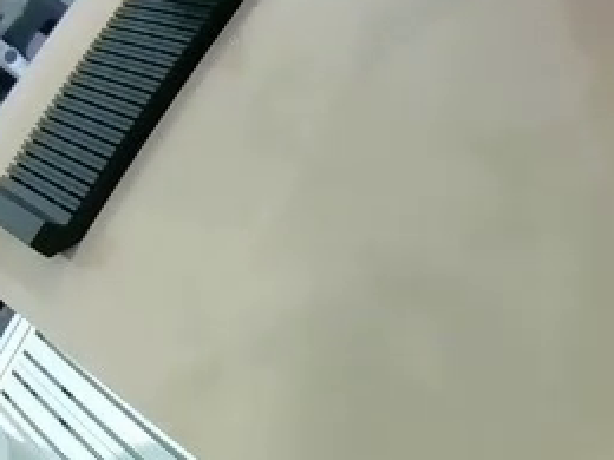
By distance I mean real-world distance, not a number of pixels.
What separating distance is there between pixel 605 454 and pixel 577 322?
3.49 inches

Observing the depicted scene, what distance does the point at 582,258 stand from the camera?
1.734 feet

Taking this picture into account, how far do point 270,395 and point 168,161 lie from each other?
291 mm

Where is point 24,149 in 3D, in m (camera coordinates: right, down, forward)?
(-0.323, -0.096, 0.939)

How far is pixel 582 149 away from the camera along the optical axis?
0.568m

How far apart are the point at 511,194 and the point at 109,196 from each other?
0.428 meters

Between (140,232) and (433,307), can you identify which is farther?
(140,232)

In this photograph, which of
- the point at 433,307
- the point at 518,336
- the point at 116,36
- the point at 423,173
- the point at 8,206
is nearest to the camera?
the point at 518,336

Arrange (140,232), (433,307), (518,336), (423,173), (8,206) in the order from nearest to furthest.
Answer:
(518,336)
(433,307)
(423,173)
(140,232)
(8,206)

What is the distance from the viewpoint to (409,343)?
57.2 centimetres

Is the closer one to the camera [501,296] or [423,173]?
[501,296]

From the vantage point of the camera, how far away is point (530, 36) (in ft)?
2.107

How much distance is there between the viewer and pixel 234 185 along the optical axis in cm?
74.7

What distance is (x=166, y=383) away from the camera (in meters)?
0.683

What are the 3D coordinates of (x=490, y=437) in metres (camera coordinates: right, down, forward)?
(0.113, 0.128, 0.506)

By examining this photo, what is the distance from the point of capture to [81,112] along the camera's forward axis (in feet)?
2.974

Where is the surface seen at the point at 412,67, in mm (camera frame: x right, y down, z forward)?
(85, -136, 696)

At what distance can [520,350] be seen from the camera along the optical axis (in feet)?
1.716

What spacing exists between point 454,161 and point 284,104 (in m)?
0.198

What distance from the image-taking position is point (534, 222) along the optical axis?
1.843 feet

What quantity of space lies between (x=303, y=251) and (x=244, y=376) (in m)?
0.107

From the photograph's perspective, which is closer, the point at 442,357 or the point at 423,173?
the point at 442,357

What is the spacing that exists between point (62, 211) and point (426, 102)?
384 mm
